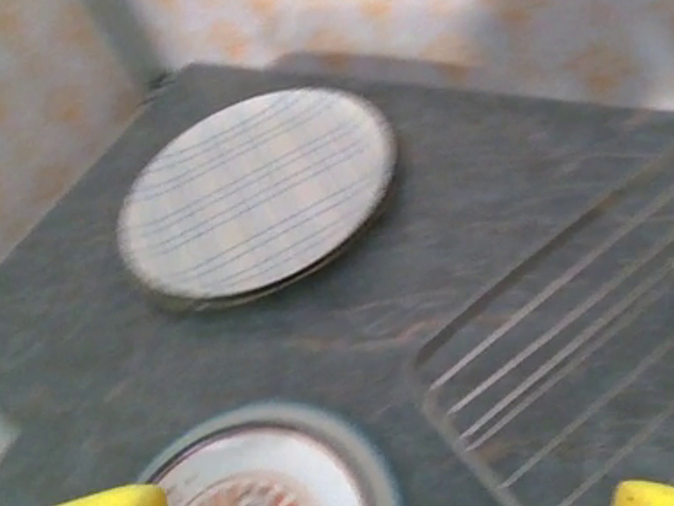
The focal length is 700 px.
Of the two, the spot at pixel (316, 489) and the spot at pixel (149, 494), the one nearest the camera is the spot at pixel (149, 494).
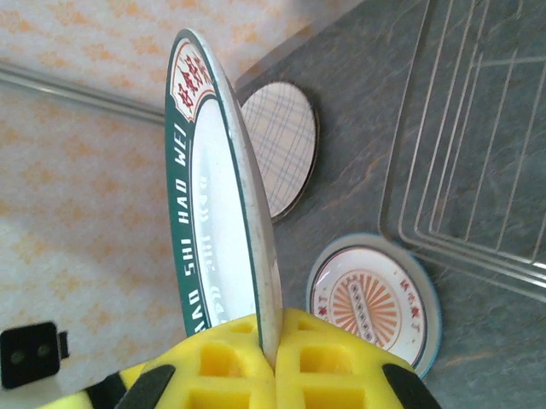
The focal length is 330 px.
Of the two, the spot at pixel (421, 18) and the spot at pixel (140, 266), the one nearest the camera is the spot at pixel (421, 18).
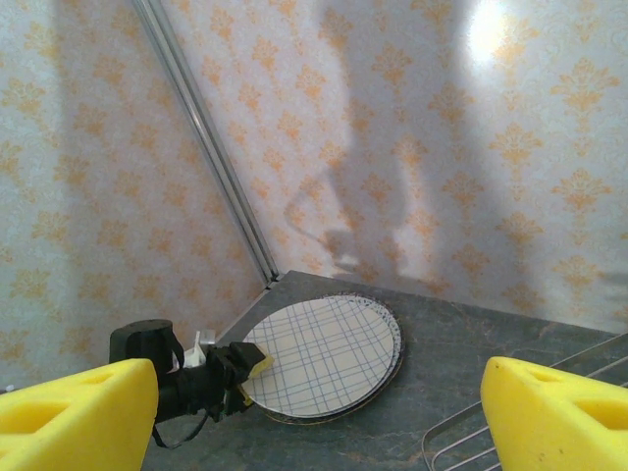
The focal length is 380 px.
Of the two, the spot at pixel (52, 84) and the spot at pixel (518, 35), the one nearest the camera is the spot at pixel (518, 35).
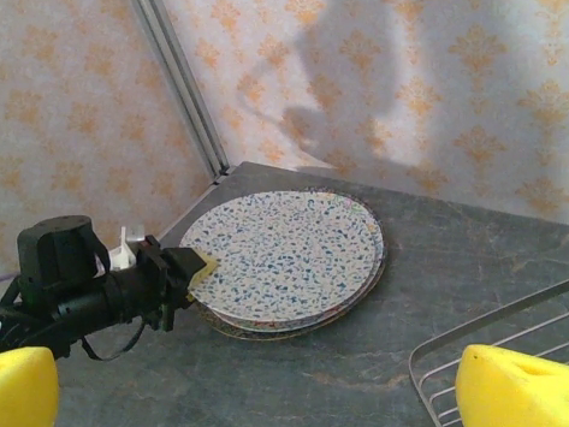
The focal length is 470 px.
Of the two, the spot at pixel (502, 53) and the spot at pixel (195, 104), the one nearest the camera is the spot at pixel (502, 53).
